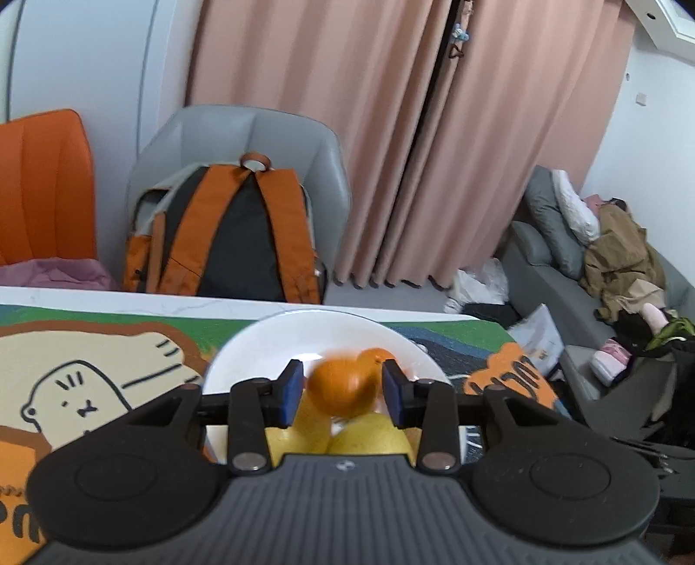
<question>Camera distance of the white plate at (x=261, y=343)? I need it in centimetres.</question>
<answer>27.0 centimetres</answer>
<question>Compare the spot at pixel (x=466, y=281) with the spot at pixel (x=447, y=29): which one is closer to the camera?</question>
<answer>The spot at pixel (x=447, y=29)</answer>
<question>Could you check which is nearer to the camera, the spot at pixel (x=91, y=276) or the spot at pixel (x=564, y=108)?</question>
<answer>The spot at pixel (x=91, y=276)</answer>
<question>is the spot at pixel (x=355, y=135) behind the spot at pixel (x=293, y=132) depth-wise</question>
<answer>Yes</answer>
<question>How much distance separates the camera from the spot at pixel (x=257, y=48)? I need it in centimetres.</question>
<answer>96.3 centimetres</answer>
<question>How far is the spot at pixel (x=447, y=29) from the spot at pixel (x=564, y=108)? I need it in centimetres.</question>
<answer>97.1 centimetres</answer>
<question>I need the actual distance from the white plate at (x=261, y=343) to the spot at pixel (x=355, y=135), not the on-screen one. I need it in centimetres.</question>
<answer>124.1 centimetres</answer>
